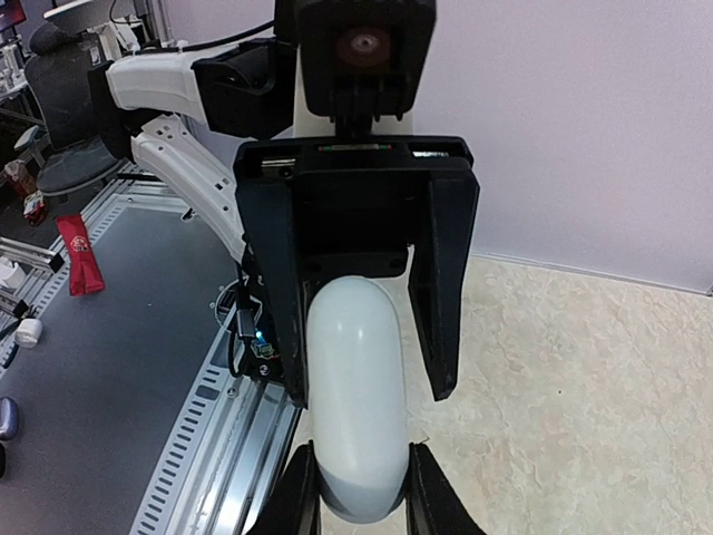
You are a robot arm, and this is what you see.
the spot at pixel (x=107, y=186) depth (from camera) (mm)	715
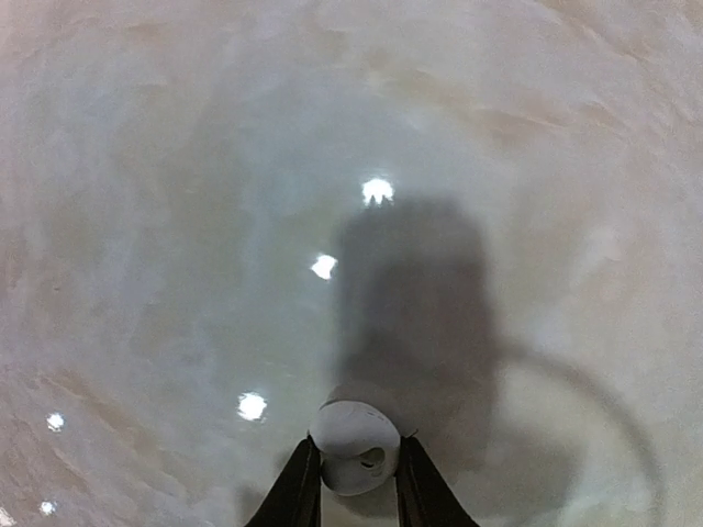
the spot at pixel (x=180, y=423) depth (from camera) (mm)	102
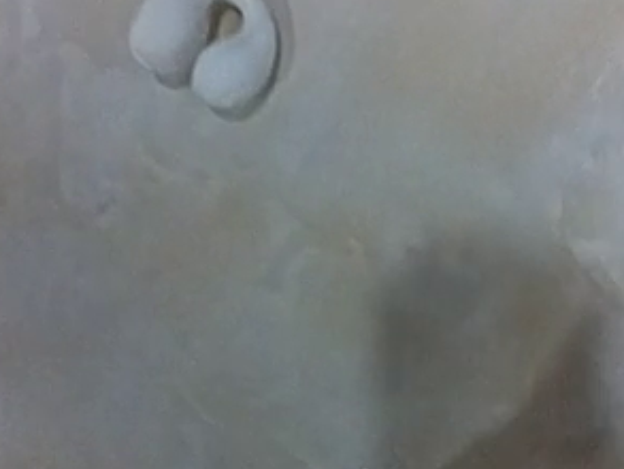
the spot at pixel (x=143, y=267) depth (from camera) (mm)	140
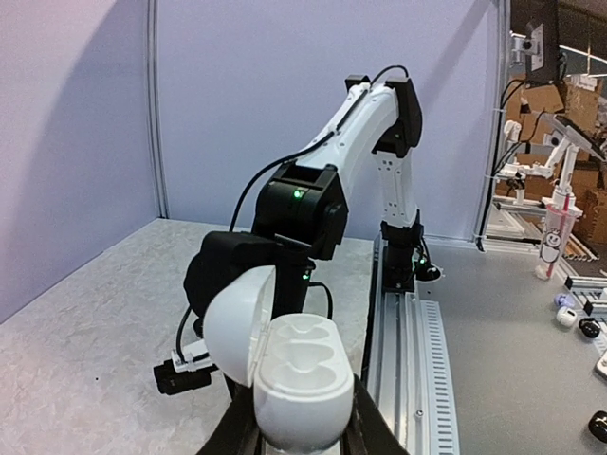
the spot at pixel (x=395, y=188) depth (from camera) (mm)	540
